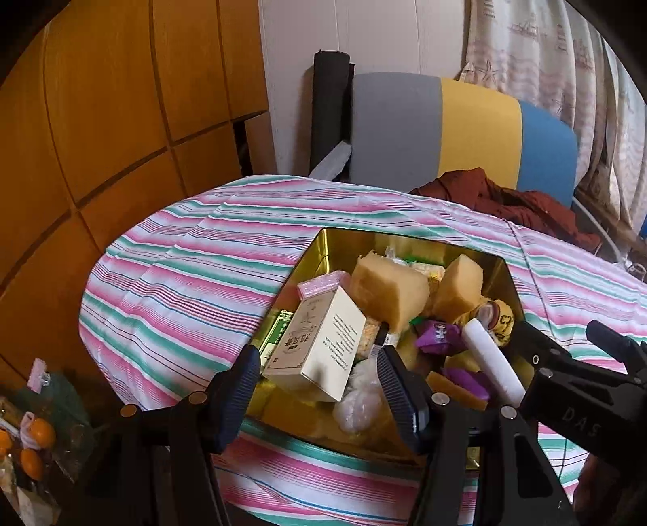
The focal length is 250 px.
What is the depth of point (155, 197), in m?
0.613
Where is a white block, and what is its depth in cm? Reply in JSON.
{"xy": [489, 360], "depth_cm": 16.8}
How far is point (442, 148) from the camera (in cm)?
79.7
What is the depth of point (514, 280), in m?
0.299
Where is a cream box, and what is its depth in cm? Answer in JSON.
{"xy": [324, 344], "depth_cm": 19.1}
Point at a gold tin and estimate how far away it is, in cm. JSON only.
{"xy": [324, 251], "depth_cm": 36.7}
